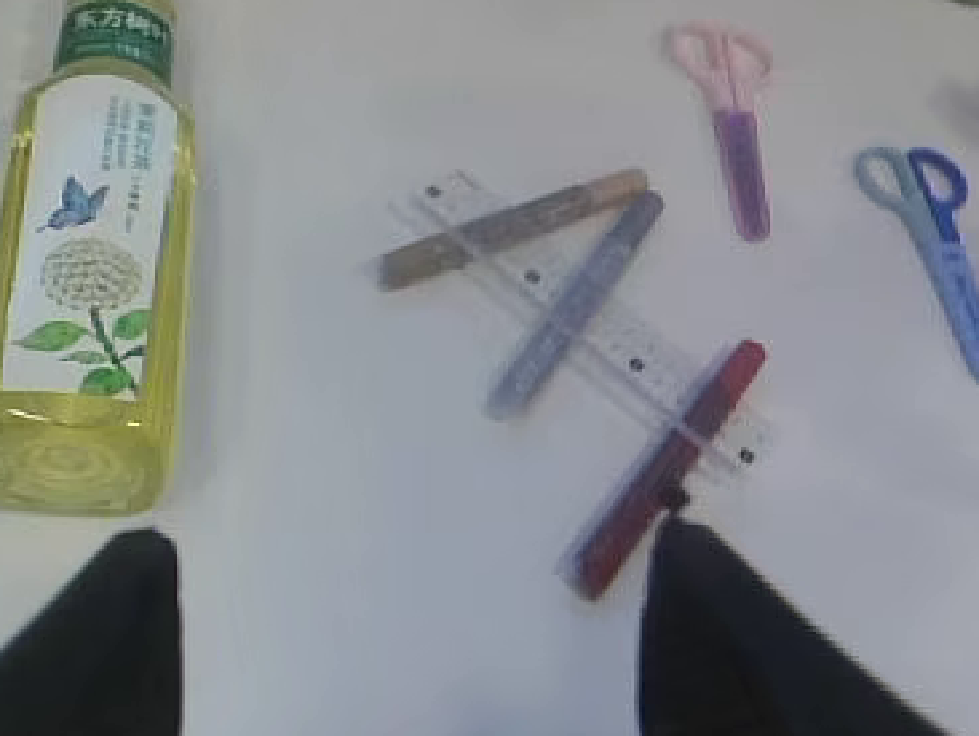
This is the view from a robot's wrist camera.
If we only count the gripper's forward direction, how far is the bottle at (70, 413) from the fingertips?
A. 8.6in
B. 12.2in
A
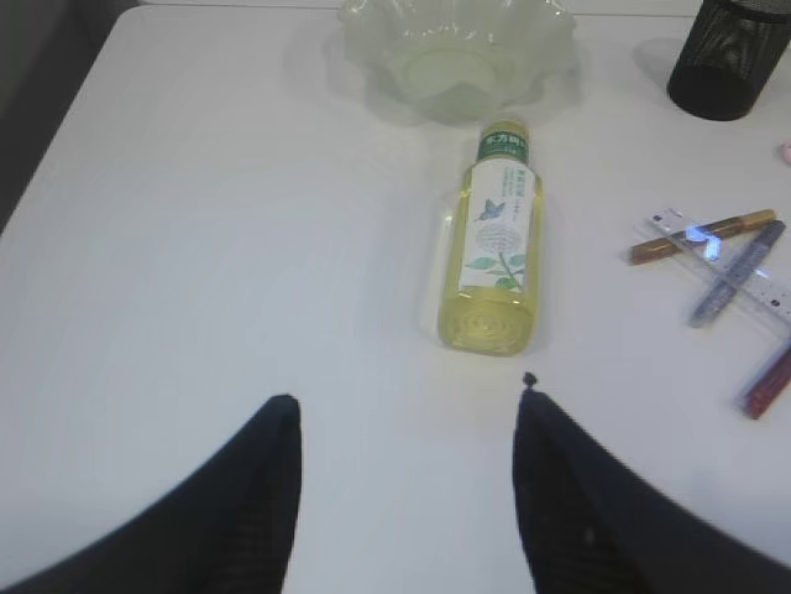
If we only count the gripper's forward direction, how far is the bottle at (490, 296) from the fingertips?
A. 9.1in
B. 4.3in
A
